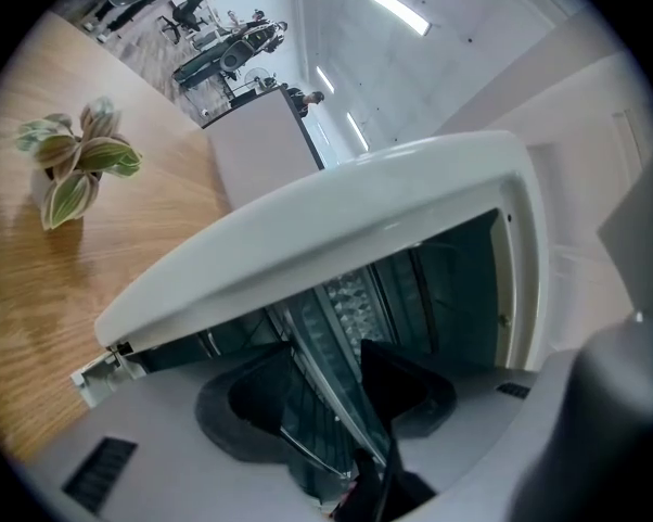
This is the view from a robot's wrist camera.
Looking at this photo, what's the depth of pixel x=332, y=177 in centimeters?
3.5
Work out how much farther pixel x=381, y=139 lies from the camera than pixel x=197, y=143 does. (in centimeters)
316.2
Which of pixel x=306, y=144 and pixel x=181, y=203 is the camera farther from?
pixel x=306, y=144
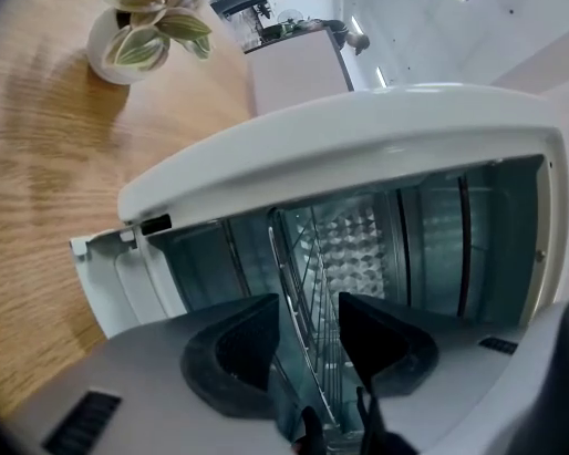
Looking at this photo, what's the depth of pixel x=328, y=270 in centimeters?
30.5
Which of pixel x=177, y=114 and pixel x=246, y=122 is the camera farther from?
pixel x=177, y=114
